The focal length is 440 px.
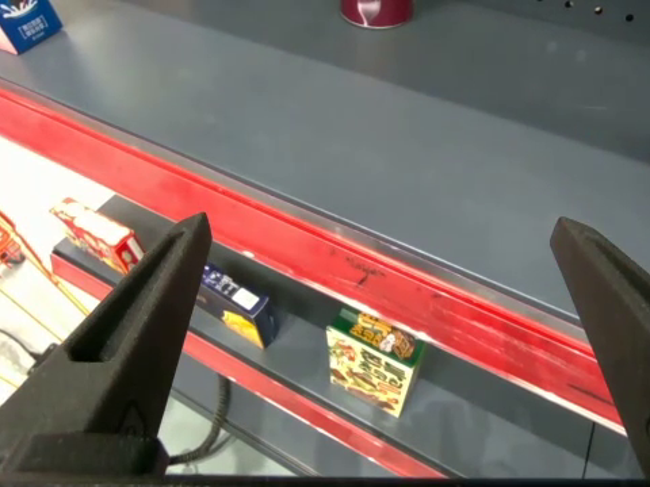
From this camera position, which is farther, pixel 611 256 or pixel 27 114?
pixel 27 114

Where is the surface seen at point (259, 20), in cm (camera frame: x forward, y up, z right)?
(39.1, 19.3, -5.6)

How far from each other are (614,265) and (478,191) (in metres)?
0.189

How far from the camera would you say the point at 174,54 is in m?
0.367

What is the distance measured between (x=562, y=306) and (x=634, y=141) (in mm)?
157

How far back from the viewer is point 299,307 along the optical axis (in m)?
0.669

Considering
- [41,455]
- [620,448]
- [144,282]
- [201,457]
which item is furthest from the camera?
[201,457]

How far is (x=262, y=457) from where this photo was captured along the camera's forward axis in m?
0.928

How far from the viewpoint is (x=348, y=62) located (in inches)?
14.02

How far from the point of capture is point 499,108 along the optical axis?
32.3 cm

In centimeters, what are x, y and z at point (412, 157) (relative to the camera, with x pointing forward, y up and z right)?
(29.7, 5.8, 6.0)

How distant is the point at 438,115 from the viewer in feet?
1.050

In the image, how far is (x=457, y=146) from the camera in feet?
0.990

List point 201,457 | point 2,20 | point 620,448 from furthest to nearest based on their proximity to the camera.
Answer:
point 201,457, point 620,448, point 2,20

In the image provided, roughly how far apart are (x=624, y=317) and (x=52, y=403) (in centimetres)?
10.5

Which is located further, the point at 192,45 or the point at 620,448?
the point at 620,448

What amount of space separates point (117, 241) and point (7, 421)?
0.627 metres

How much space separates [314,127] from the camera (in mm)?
315

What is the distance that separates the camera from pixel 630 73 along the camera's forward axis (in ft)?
1.115

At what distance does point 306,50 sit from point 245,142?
0.113 metres

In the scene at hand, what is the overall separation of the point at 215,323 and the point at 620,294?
24.80 inches

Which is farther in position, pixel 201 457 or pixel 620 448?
pixel 201 457

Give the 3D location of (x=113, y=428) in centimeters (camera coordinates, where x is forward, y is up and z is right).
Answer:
(7.3, -2.9, -3.3)
